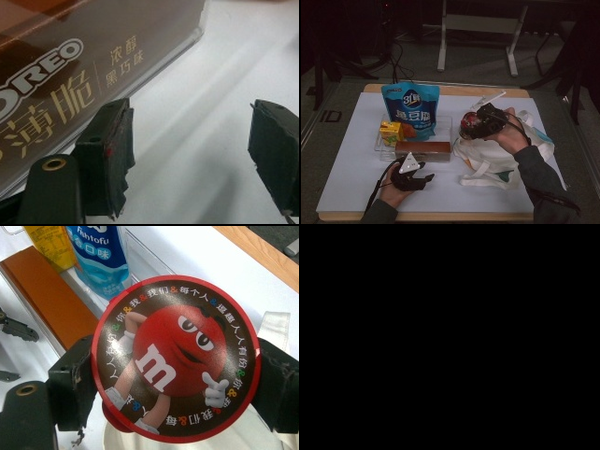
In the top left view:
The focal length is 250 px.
depth at the Oreo box at x=38, y=58 (millimeters)	82
depth at the surface at x=229, y=114 (millimeters)	135
depth at the surface at x=180, y=159 (millimeters)	120
depth at the surface at x=30, y=122 (millimeters)	93
